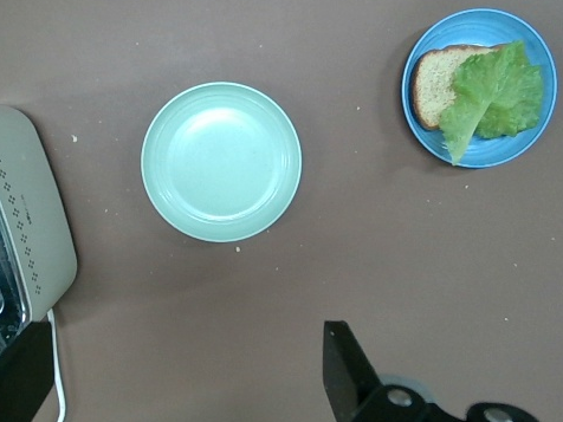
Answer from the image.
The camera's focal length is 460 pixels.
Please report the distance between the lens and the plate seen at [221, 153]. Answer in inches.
23.0 in.
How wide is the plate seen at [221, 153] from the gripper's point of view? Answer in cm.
19.9 cm.
